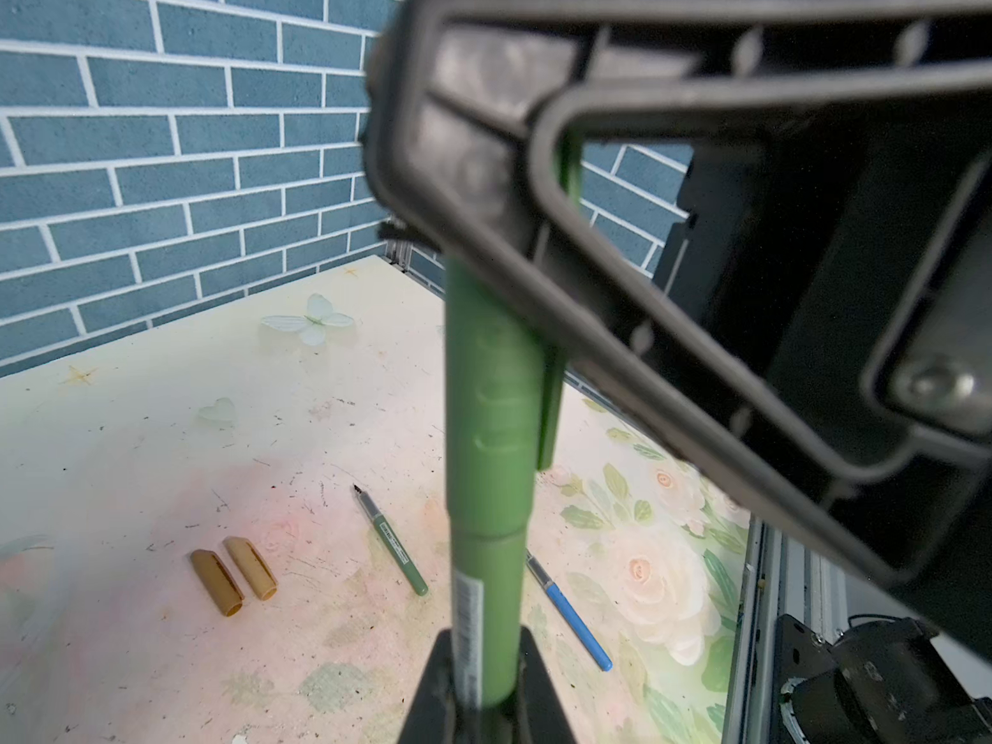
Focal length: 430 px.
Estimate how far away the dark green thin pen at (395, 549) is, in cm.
40.6
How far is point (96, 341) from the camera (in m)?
0.474
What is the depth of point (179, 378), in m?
0.469
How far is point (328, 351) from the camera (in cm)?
56.5
